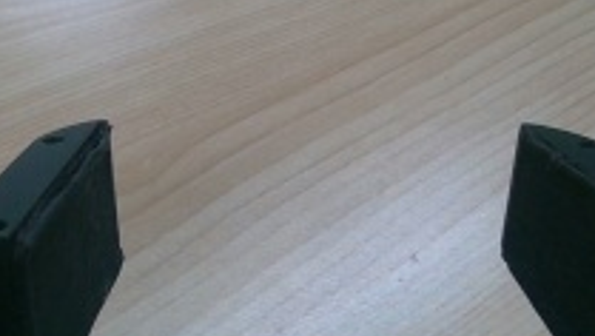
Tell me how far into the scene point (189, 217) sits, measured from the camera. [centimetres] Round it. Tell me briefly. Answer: The range from the camera to point (189, 217) is 20 cm.
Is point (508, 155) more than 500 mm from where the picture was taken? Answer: no
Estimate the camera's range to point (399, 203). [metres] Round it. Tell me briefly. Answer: The estimated depth of point (399, 203) from the camera is 0.21 m.
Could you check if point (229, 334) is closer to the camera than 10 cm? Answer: no
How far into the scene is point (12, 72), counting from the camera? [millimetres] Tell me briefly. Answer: Looking through the camera, point (12, 72) is about 227 mm away.
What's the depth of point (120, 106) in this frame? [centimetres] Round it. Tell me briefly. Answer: The z-distance from the camera to point (120, 106) is 22 cm.
